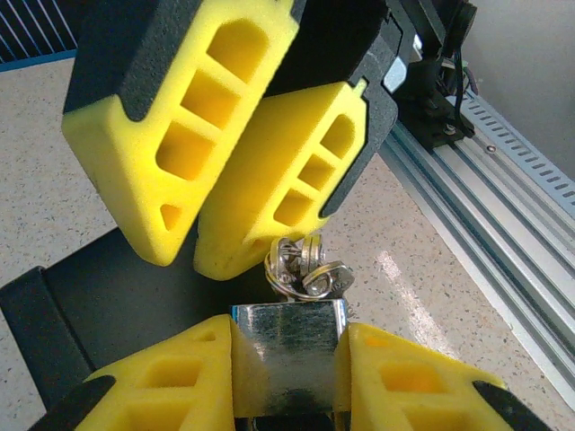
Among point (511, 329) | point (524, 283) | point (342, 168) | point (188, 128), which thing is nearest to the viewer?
point (188, 128)

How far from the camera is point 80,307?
119 millimetres

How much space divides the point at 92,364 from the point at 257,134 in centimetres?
8.9

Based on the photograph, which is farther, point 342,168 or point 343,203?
point 343,203

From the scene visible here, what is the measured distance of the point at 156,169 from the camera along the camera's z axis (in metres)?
0.067

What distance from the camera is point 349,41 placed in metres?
0.090

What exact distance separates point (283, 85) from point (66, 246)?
327mm

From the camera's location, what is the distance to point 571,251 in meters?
0.327

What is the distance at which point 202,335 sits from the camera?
0.267 feet

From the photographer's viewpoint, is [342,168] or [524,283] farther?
[524,283]

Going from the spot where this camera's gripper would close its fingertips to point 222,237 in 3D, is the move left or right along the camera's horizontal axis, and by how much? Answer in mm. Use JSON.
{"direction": "left", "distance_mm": 19}

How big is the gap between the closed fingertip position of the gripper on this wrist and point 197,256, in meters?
0.037

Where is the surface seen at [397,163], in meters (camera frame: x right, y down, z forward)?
(0.128, -0.059, 0.406)

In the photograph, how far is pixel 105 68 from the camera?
0.213 ft

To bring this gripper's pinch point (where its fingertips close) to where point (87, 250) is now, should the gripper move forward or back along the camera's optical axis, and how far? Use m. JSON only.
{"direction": "forward", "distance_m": 0.039}

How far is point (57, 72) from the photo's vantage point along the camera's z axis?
0.509 meters

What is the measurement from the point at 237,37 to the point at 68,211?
14.52 inches

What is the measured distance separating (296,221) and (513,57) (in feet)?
1.907

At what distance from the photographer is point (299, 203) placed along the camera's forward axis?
0.326ft

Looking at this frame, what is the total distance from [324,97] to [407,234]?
27.8cm

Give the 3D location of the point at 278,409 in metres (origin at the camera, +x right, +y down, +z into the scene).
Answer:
(-0.002, 0.045, 0.080)

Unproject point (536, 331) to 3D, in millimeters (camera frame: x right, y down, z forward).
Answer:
(207, 97, 286)

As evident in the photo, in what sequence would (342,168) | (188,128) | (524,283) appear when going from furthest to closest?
(524,283)
(342,168)
(188,128)

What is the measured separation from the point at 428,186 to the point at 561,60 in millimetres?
332

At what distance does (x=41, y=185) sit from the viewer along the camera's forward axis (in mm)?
384

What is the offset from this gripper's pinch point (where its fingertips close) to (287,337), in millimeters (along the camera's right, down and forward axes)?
(-1, -5, -8)

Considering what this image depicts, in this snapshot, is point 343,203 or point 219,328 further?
point 343,203
